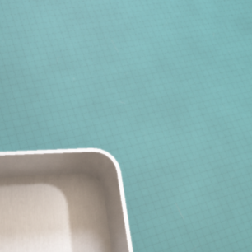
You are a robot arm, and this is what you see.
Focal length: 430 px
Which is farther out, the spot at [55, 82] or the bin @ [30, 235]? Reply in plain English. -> Ranking the spot at [55, 82] and the bin @ [30, 235] by depth, the farther comes out as the spot at [55, 82].
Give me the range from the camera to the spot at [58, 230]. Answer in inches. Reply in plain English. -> From the lens, the spot at [58, 230] is about 18.5 inches away.
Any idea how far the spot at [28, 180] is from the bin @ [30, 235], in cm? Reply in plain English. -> Between the spot at [28, 180] and the bin @ [30, 235], the distance is 6.2 centimetres.
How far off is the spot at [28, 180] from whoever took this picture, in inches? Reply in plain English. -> The estimated depth of the spot at [28, 180] from the camera is 19.1 inches.
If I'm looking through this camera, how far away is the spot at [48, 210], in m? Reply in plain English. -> The distance from the camera to the spot at [48, 210] is 0.476 metres.
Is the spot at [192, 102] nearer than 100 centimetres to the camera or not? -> yes
